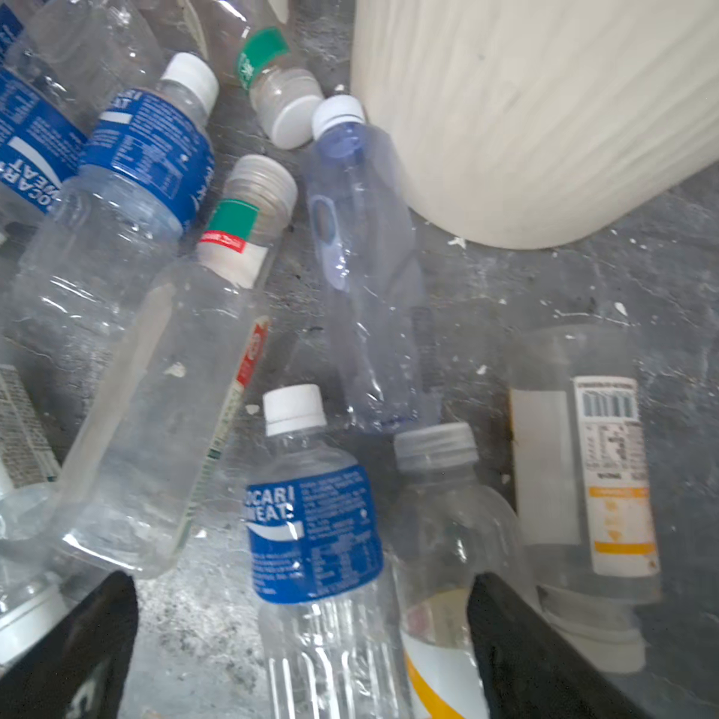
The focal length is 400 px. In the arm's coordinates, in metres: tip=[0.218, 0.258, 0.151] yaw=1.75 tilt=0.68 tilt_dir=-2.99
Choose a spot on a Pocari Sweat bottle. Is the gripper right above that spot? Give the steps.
Pocari Sweat bottle: pixel (313, 535)
Where the gripper would land: (297, 528)
Gap right in the image ≈ 0.007 m
Gap up in the image ≈ -0.002 m
Image right, in the arm's axes = (cos(yaw), sin(yaw)) = (cos(1.75), sin(1.75)) = (-0.178, 0.984)
Image up, in the arm's axes = (-sin(yaw), cos(yaw)) = (-0.984, -0.178)
Move = gap right × image right + gap up × image up = 0.007 × (-0.178, 0.984) + (-0.002) × (-0.984, -0.178) = (0.001, 0.007) m
Target = tip + move = (0.218, 0.258) + (0.001, 0.007) = (0.219, 0.265) m
Length of the move = √(0.001² + 0.007²) = 0.007 m
Lined up (within 0.02 m)? 0.007 < 0.02, so yes
